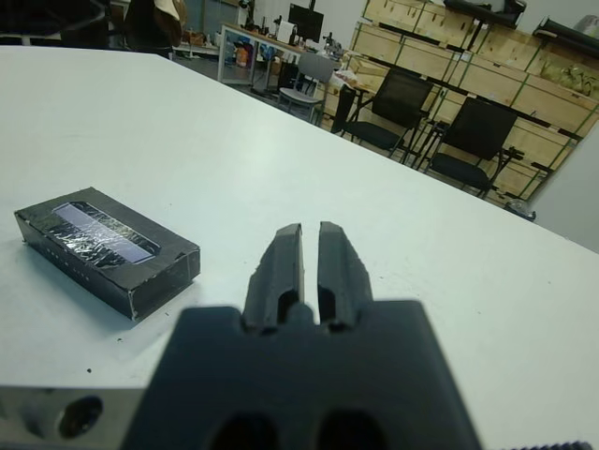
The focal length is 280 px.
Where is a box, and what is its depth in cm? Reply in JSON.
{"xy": [125, 258], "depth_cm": 17.4}
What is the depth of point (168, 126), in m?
0.42
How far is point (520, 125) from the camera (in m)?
2.36
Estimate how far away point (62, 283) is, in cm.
17.3
